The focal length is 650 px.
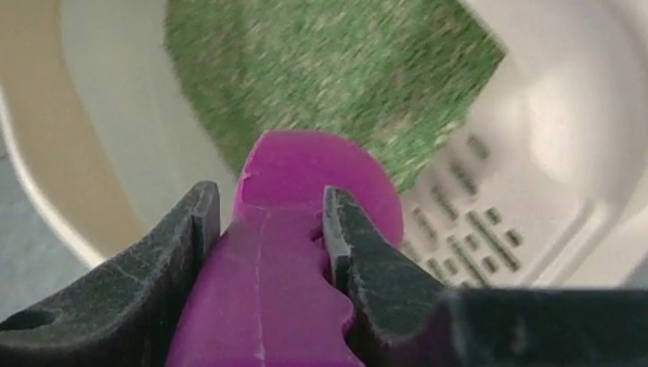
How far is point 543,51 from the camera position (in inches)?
7.29

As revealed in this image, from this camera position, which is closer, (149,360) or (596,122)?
(149,360)

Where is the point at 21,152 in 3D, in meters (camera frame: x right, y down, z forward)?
(-0.162, -0.017, 0.339)

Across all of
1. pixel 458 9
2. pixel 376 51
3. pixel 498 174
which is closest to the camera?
pixel 498 174

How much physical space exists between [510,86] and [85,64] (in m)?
0.318

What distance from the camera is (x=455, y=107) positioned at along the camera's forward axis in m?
0.303

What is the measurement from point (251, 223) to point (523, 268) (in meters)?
0.106

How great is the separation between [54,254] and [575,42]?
1.917ft

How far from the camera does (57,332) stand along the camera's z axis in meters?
0.069

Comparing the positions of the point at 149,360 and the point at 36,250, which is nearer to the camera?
the point at 149,360

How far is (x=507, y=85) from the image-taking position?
0.699 ft

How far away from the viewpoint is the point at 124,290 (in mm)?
87

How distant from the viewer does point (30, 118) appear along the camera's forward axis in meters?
0.361

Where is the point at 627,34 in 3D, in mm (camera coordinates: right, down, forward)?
(87, -43, 185)

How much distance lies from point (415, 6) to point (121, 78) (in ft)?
0.749

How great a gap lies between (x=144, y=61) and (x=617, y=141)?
1.166 ft

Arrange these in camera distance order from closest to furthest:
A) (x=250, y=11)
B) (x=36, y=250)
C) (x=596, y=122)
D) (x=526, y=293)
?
1. (x=526, y=293)
2. (x=596, y=122)
3. (x=250, y=11)
4. (x=36, y=250)

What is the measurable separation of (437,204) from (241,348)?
170 millimetres

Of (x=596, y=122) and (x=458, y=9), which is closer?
(x=596, y=122)

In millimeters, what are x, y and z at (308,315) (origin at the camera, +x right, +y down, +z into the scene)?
(-2, 17, 87)

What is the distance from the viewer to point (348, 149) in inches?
7.12

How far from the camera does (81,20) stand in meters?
0.432

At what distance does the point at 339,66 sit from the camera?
1.149ft
